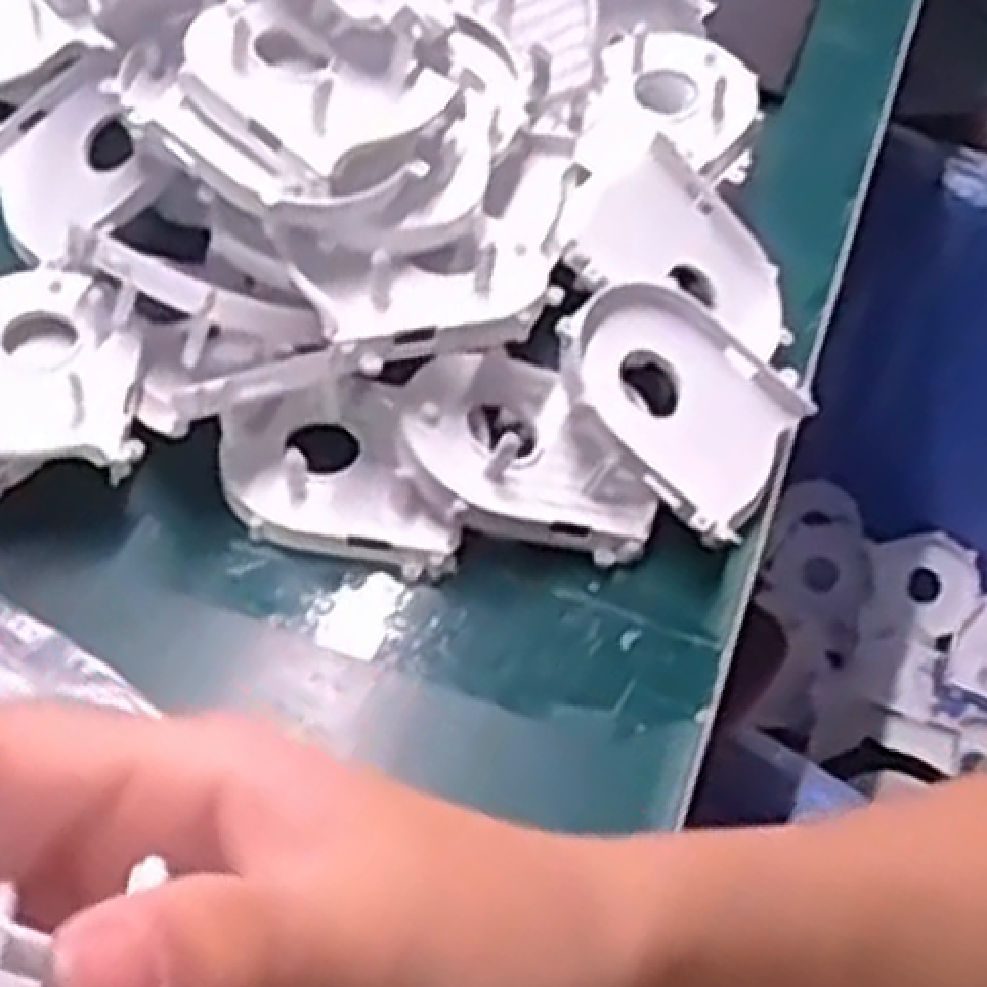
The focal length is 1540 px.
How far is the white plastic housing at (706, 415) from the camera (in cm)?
48.3
